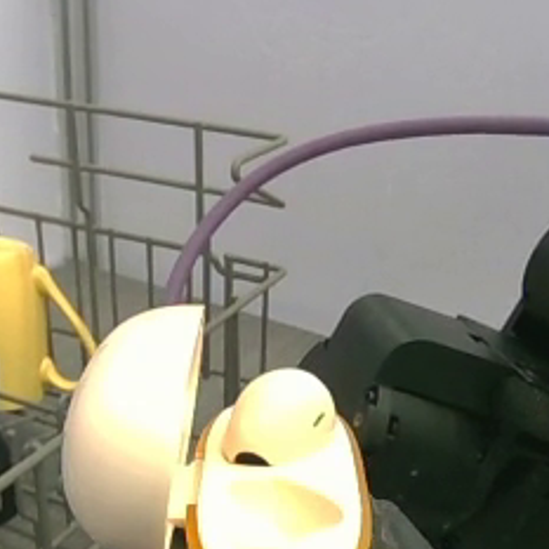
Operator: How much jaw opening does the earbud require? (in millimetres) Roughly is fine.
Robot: 13 mm.
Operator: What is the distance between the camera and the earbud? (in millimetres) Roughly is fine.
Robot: 117 mm.
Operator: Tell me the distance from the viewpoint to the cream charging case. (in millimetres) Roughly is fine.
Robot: 107 mm.
